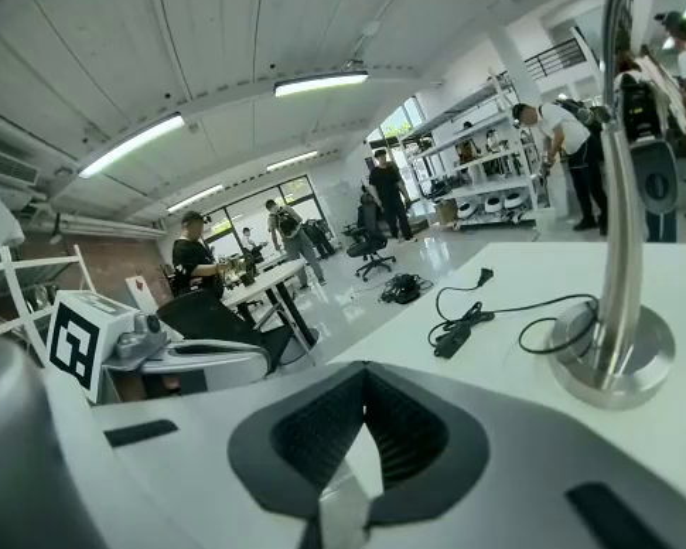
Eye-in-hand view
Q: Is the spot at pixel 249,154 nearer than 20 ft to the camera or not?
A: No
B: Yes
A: B
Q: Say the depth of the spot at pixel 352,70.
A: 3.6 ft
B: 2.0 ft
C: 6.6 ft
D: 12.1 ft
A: C
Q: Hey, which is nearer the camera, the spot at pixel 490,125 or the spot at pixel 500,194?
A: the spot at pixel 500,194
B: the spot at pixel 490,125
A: B
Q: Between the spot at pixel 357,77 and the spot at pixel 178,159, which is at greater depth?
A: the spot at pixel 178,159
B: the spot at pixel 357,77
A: A
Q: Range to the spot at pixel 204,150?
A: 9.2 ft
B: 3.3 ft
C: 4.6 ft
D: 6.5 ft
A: A
